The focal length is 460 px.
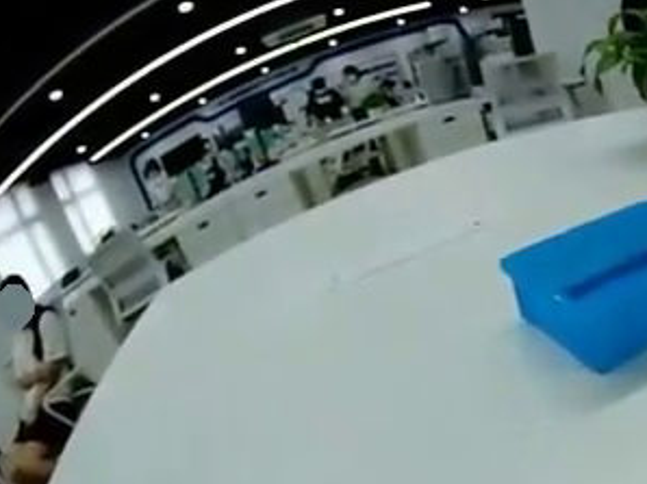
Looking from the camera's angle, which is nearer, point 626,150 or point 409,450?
point 409,450

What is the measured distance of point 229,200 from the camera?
8.992ft

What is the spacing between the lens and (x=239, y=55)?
532.4 centimetres

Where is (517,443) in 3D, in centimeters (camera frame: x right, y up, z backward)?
(11.0, -11.6, -22.8)

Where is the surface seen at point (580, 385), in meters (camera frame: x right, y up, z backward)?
(0.161, -0.088, -0.245)

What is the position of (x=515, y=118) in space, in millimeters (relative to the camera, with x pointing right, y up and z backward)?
(1110, 821, -2628)

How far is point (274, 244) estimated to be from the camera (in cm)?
97.0

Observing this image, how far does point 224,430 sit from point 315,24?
18.053 ft

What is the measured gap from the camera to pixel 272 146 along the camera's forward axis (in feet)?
17.873

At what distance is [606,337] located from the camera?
0.233 meters

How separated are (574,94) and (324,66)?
3332 millimetres

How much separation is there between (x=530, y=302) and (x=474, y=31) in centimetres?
556.9

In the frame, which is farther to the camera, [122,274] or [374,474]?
[122,274]

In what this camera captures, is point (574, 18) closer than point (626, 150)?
No

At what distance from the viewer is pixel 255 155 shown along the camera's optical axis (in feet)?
17.950

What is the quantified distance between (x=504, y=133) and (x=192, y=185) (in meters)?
3.961

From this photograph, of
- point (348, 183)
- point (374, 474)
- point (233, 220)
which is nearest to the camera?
point (374, 474)

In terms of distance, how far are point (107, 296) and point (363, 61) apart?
380.6cm

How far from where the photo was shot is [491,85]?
8.640ft

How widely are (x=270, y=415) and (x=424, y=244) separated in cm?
31.5

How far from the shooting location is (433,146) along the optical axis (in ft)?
8.802

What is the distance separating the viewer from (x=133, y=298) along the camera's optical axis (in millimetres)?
2828

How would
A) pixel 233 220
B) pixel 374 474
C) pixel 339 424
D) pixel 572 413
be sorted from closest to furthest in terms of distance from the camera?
pixel 572 413 < pixel 374 474 < pixel 339 424 < pixel 233 220
